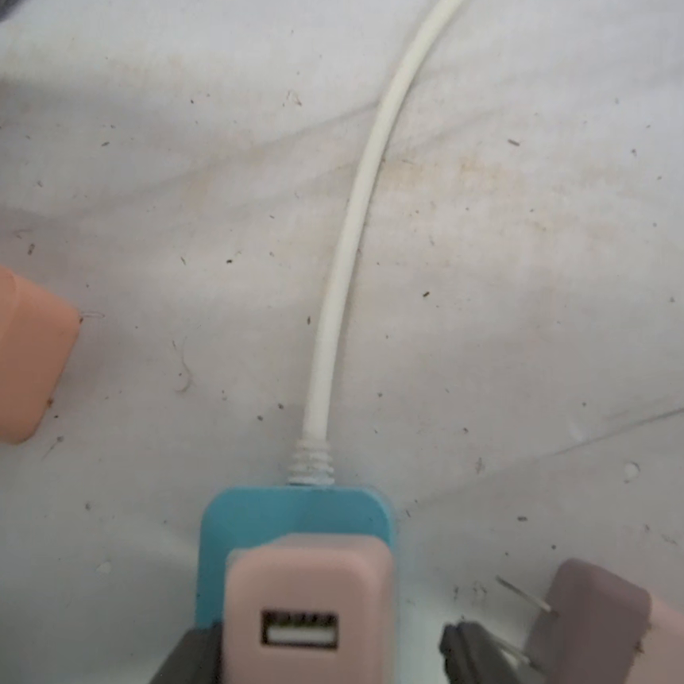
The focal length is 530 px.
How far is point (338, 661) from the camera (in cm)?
8.1
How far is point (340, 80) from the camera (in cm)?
19.7
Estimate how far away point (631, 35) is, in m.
0.185
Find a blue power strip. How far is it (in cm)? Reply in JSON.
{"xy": [249, 515], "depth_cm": 13.4}
